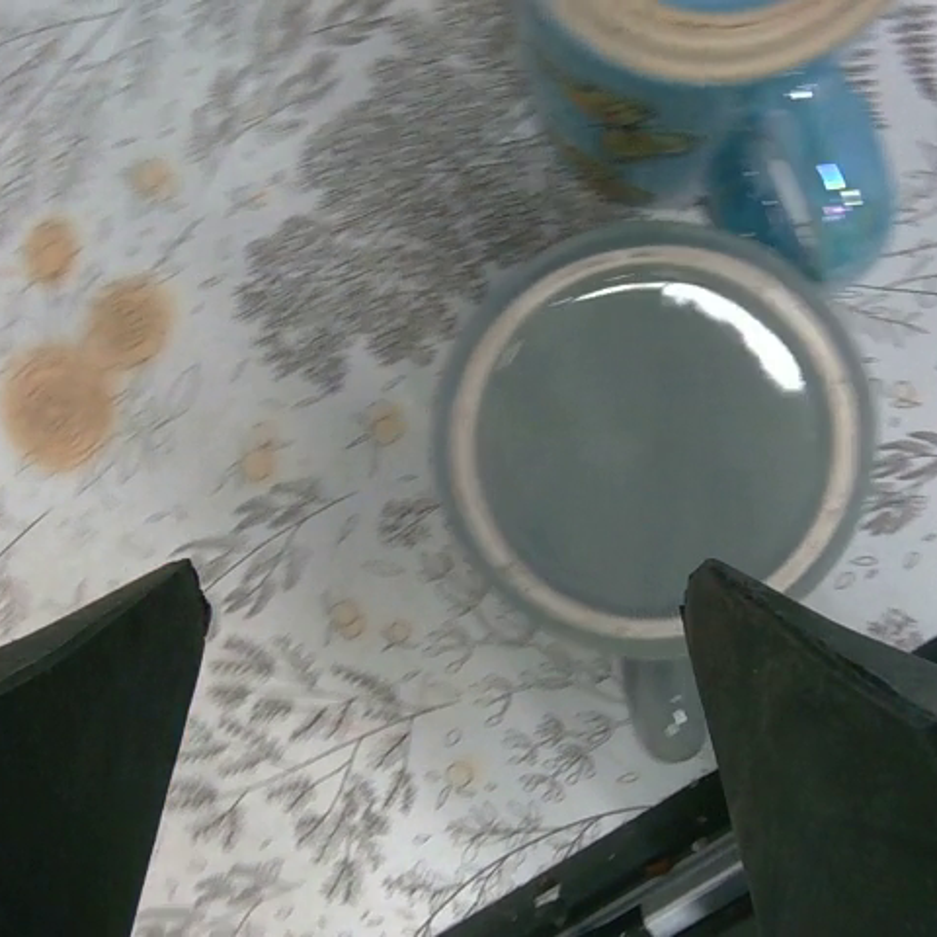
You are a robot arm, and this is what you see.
Along the gripper's forward direction, how far do the fingertips have left to the handle near [803, 135]?
0.085 m.

Along the gripper's forward direction, how far do the fingertips have left to the mug near [699, 106]?
0.087 m.

How much left-right adjustment before the fingers are lined up with the handle near [803, 135]?
Right 0.075 m.

Which way to the mug near [699, 106] from the tool tip, left or right?
Right.

